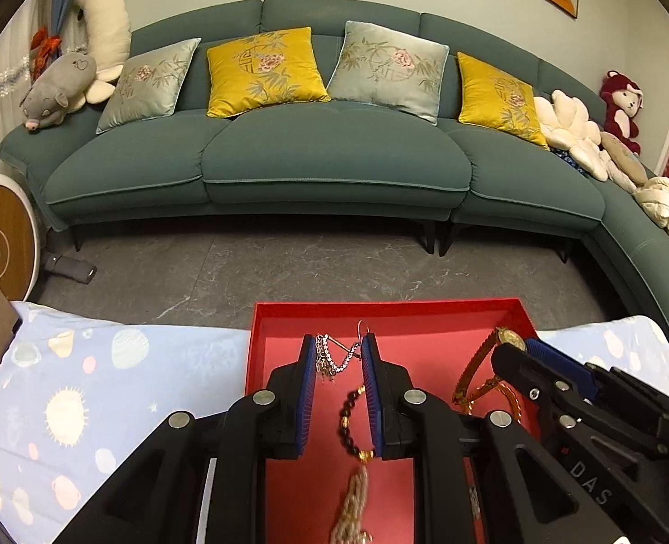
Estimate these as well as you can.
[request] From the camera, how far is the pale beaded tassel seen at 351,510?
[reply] About 13.4 centimetres
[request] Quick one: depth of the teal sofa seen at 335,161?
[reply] About 62.2 centimetres
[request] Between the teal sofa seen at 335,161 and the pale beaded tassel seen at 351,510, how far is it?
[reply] About 63.9 centimetres
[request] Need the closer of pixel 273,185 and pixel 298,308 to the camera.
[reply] Pixel 298,308
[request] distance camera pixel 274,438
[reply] About 6.7 centimetres
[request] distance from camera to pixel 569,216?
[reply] About 68.3 centimetres
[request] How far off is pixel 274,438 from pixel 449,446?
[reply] About 4.7 centimetres
